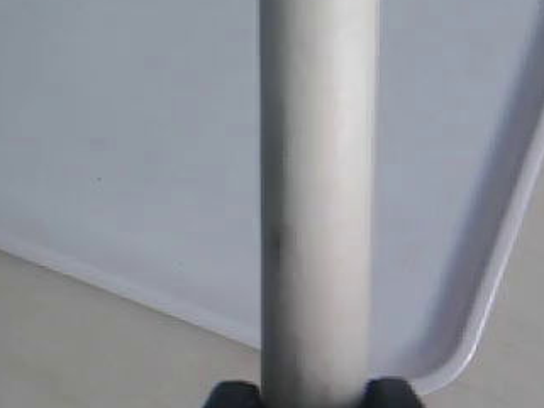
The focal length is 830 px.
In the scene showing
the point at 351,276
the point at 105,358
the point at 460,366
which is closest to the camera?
the point at 351,276

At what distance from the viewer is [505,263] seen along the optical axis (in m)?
0.318

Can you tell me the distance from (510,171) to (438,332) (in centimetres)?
6.9

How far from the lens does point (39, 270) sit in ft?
1.137

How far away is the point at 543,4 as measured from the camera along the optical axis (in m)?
0.333

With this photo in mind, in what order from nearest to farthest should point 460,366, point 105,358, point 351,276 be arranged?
point 351,276 < point 460,366 < point 105,358

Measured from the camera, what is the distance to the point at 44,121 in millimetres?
355

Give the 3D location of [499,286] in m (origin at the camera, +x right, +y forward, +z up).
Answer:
(0.088, 0.319, -0.032)

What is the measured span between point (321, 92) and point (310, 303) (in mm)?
25

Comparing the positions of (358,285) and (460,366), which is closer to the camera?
(358,285)

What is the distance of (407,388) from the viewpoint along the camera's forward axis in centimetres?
11.2

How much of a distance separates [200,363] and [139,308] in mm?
33

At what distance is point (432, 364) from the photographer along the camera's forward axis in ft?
1.037

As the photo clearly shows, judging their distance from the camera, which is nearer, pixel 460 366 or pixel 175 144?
pixel 460 366

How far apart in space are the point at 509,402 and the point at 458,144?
10.1cm

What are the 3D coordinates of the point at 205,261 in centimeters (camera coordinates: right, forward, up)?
(-2.6, 33.6, -2.3)

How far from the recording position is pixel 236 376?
32.8cm

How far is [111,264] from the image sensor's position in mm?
341

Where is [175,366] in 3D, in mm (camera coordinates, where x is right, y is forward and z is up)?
(-38, 332, -65)

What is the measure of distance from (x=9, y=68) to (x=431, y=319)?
0.671 feet

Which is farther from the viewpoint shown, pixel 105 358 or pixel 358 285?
pixel 105 358

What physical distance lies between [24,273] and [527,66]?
0.722 feet

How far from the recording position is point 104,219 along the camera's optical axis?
0.345 meters
